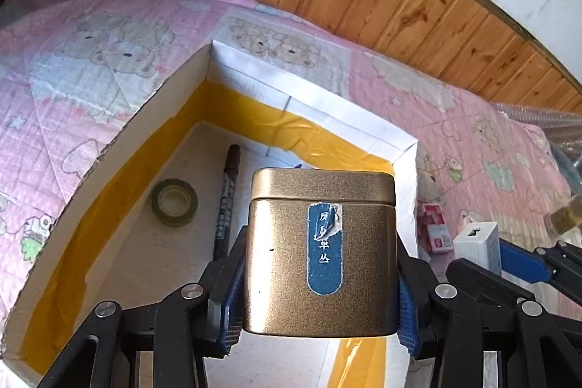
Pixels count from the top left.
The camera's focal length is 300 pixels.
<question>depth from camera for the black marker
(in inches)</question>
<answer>about 11.3 inches</answer>
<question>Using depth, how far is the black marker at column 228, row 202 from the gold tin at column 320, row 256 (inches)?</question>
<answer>about 8.7 inches</answer>
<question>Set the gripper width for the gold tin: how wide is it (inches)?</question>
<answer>about 1.8 inches</answer>
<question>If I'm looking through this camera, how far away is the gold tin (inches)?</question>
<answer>about 3.4 inches</answer>
